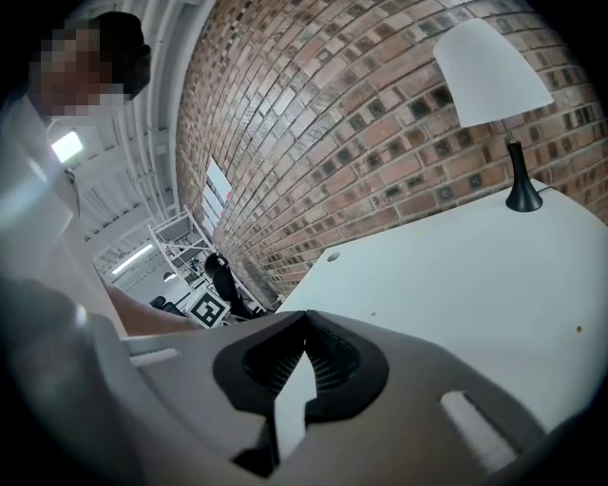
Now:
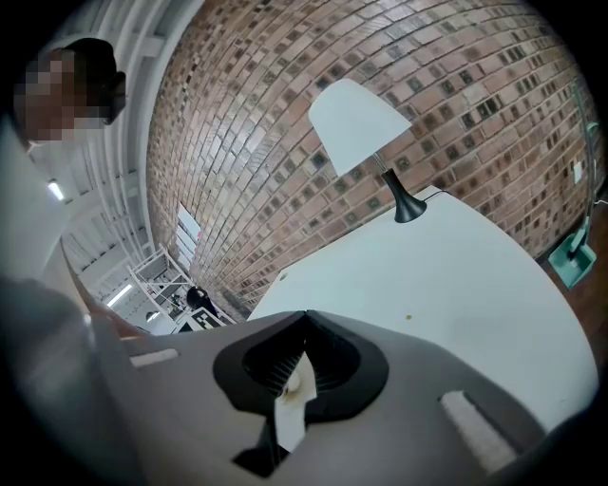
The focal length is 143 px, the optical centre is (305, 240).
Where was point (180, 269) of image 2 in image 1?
[203, 233]
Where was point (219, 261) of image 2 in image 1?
[248, 229]
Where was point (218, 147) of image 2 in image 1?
[271, 83]
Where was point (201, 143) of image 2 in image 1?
[249, 81]
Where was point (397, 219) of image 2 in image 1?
[510, 205]
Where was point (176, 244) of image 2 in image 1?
[201, 206]
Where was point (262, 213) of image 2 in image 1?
[320, 169]
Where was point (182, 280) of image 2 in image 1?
[204, 245]
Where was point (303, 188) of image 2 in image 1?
[390, 141]
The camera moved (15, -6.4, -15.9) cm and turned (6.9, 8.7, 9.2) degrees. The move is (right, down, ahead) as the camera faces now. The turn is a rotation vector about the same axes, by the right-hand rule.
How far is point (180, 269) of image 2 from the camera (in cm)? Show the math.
In image 1: (203, 233)
Lens distortion: too large to triangulate
Depth by eye ~ 178.5 cm
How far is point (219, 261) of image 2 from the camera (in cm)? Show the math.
In image 1: (248, 229)
Lens distortion: too large to triangulate
Depth by eye ~ 111.1 cm
